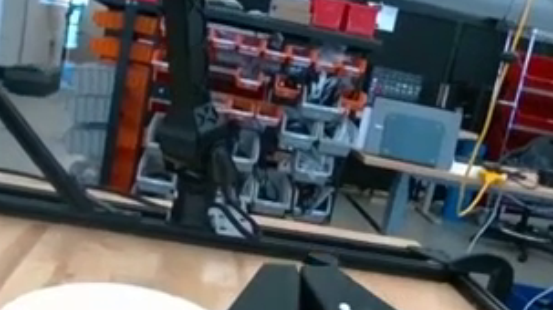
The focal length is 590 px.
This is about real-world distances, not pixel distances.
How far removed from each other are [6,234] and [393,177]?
2.042 m

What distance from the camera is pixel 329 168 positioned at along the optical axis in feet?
7.693

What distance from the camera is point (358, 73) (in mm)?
2435

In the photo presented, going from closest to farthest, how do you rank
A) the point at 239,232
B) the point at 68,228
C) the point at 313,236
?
the point at 68,228
the point at 239,232
the point at 313,236

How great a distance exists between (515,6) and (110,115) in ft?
12.832

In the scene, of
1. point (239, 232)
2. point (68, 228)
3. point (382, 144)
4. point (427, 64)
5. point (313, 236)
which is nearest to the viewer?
point (68, 228)

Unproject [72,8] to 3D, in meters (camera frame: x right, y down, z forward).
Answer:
(-1.600, -1.143, 4.541)

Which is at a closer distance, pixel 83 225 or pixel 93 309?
pixel 93 309

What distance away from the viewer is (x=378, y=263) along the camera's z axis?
2.626 ft

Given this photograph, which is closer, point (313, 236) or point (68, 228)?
point (68, 228)

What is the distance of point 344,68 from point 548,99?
6.293 ft

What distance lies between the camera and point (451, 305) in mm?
732

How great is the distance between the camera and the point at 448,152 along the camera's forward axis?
2.343m

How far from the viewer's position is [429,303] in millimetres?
723

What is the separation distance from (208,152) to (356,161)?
1819 mm

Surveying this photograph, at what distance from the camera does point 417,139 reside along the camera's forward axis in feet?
7.645

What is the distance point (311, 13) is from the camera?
247.1cm

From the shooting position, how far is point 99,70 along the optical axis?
99.42 inches

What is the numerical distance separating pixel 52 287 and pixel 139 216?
212mm

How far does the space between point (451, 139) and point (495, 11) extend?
3.187 m

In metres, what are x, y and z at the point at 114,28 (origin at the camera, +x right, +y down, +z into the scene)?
(-0.715, -0.554, 2.562)

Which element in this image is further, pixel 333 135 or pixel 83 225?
pixel 333 135

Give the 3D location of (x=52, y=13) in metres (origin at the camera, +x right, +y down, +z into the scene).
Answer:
(-1.783, -1.117, 4.597)
